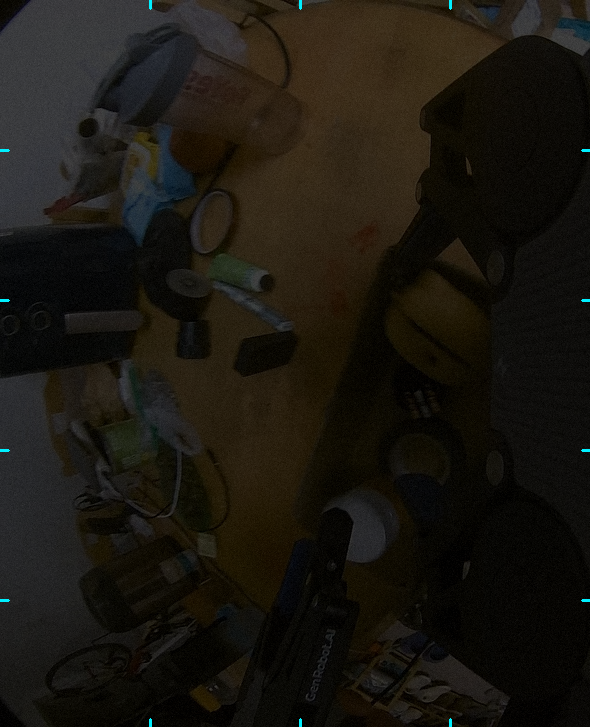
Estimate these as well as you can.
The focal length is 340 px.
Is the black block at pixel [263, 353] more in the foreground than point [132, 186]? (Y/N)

Y

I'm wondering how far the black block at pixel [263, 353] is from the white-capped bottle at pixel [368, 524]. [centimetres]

Around 16.5 cm

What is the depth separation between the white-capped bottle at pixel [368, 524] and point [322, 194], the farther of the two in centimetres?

Around 6.4 cm

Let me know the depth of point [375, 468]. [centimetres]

Around 28.6 cm

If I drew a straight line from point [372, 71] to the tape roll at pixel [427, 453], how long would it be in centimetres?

Around 34.7 cm

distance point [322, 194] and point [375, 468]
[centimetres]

Around 25.1 cm

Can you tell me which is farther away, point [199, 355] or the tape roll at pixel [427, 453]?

Point [199, 355]

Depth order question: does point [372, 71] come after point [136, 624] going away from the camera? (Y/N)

N

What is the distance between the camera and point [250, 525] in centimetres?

Around 42.2 cm

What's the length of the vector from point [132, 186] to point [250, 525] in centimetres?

Around 53.4 cm

